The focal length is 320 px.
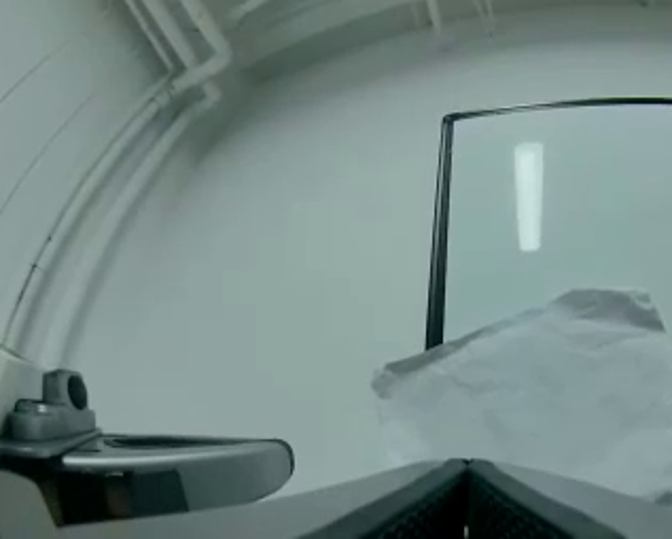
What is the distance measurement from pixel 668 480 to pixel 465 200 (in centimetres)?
40.4

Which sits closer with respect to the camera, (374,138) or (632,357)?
(632,357)

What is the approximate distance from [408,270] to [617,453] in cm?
66.5

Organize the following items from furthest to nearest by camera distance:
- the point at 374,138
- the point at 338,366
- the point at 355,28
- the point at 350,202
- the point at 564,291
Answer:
1. the point at 355,28
2. the point at 374,138
3. the point at 350,202
4. the point at 338,366
5. the point at 564,291

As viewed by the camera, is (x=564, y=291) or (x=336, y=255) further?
(x=336, y=255)

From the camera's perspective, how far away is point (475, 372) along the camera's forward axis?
0.278 metres

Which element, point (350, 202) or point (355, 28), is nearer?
point (350, 202)

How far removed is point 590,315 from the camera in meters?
0.234

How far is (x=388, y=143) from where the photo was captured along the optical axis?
3.887 ft

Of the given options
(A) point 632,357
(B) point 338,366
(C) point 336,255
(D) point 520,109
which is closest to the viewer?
(A) point 632,357

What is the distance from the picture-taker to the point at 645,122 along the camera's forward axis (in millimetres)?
332

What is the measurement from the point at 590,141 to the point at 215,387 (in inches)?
42.05

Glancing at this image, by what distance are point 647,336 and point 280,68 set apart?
2.767 metres

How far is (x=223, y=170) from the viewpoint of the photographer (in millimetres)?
1737

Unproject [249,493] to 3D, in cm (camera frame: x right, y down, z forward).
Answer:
(-4.6, 9.7, 13.2)

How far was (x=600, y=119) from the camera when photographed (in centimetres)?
37.6

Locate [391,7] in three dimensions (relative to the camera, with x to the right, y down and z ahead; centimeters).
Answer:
(20.4, -162.8, 174.2)

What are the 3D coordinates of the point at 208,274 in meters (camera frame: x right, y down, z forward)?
(-0.473, 0.015, 1.256)

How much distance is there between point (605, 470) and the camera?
0.558ft

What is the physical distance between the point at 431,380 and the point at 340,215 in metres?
0.823

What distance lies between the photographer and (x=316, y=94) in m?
1.786

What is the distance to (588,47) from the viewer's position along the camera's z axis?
1.053 m

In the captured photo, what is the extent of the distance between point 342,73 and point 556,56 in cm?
119.3
